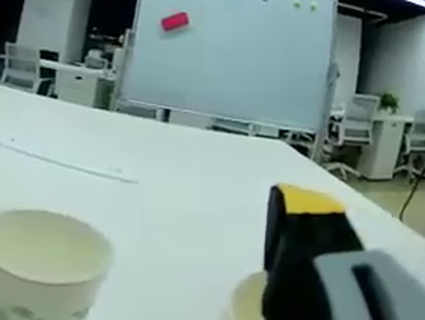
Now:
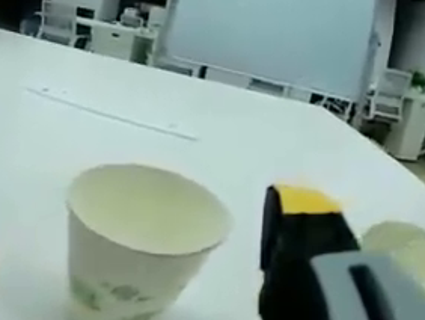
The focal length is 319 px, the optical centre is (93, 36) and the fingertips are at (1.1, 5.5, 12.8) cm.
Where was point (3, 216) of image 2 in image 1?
out of view
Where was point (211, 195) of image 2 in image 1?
[99, 235]
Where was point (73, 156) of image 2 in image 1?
[15, 198]
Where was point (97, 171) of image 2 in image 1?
[8, 215]
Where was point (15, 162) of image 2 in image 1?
out of view
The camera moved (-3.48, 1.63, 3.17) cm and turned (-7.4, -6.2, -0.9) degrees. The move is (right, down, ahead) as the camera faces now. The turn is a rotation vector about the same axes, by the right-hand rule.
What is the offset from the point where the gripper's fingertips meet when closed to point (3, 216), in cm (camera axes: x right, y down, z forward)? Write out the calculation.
Match in image 1: out of view, so can't triangulate
Depth ~ 20.0 cm
Right of the camera ~ -6.6 cm
Down from the camera ~ 13.2 cm
From the fingertips = (right, down, depth) - fingertips = (-6.6, 13.2, 20.0) - (1.1, 5.5, 12.8) = (-7.7, 7.7, 7.2) cm
If I closed now, would that point be between the fingertips? no
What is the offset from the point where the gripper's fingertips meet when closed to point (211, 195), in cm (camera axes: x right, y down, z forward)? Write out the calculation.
Match in image 1: (99, 235)
Lens distortion: too large to triangulate
Depth ~ 13.4 cm
Right of the camera ~ 5.8 cm
Down from the camera ~ 7.8 cm
From the fingertips = (right, down, depth) - fingertips = (5.8, 7.8, 13.4) - (1.1, 5.5, 12.8) = (4.7, 2.3, 0.6) cm
If I closed now, would that point be between the fingertips? no
